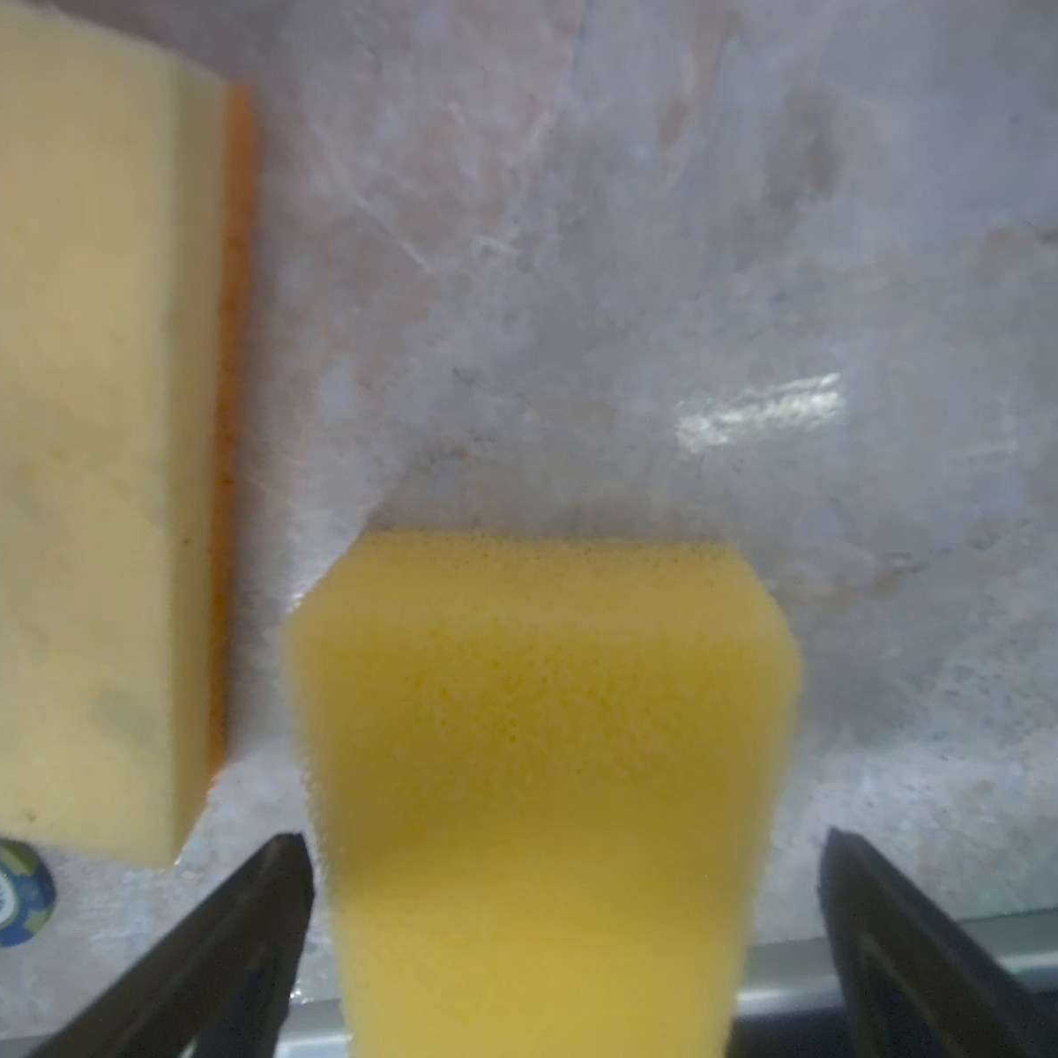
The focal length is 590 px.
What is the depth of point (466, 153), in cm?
8.1
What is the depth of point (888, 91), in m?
0.077
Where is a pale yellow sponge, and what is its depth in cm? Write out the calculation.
Position in the image: (548, 696)
Endpoints: (316, 795), (776, 795)
Size in pixels = 776 - 316 = 460 px
Real size: about 6.5 cm
Depth = focal length * real size / size in pixels = 590 * 6.5 / 460 = 8.3 cm
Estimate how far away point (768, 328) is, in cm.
8.7
